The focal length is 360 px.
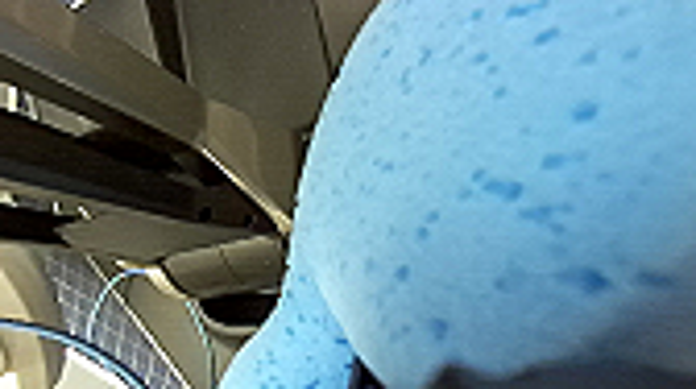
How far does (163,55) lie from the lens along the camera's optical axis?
41.0cm

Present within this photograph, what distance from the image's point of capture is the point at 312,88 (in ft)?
1.231

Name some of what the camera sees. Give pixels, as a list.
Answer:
- sponge (499, 188)
- thin blue cable (101, 304)

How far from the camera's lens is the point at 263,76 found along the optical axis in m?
0.394

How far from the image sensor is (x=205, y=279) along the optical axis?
0.305 metres

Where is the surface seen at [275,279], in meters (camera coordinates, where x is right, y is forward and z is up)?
(-0.051, 0.296, -0.067)

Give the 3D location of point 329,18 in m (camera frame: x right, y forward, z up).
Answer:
(-0.008, 0.339, 0.169)

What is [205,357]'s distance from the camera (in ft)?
1.433

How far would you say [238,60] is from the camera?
0.404 m

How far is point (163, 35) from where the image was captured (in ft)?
1.359

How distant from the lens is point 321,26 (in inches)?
13.99
